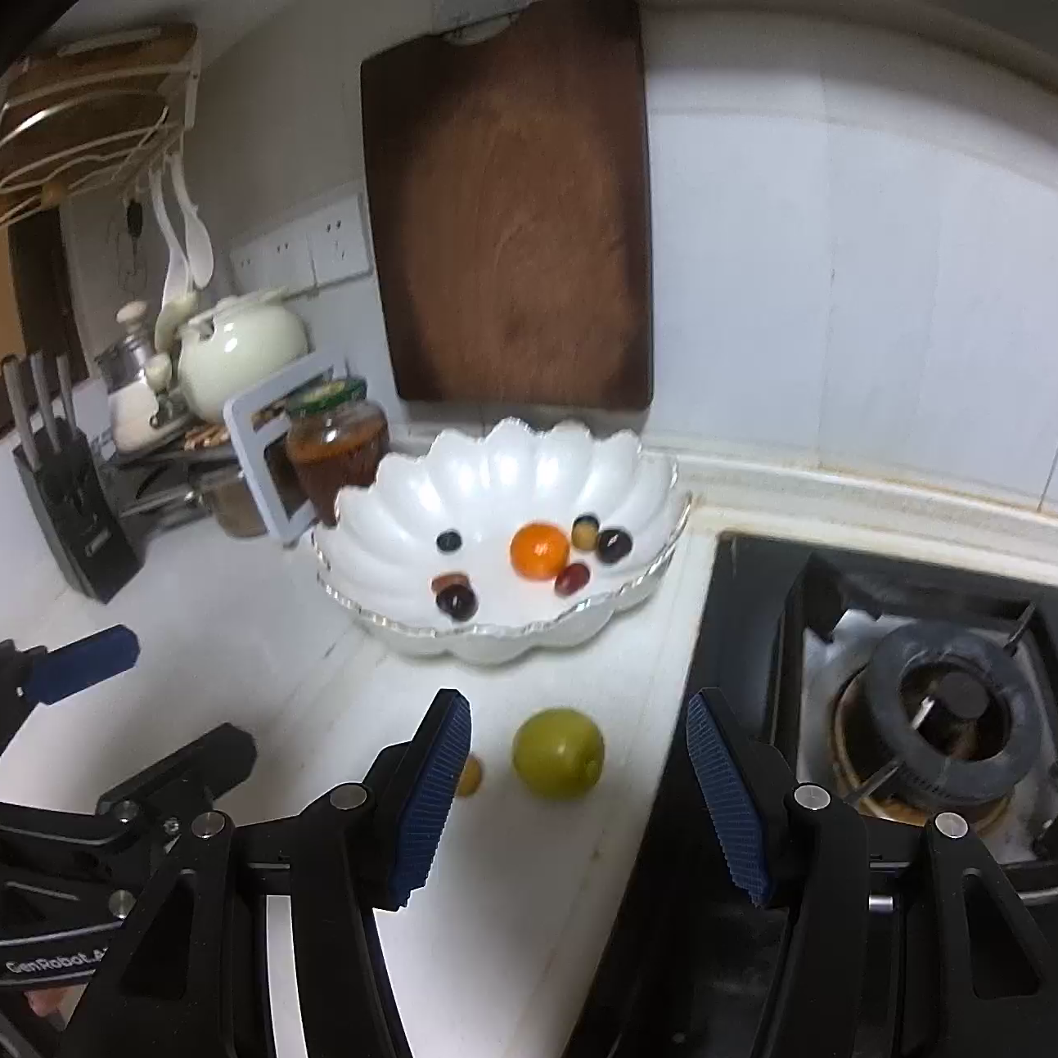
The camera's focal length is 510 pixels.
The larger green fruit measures 5 cm across.
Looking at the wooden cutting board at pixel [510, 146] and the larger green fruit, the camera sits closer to the larger green fruit.
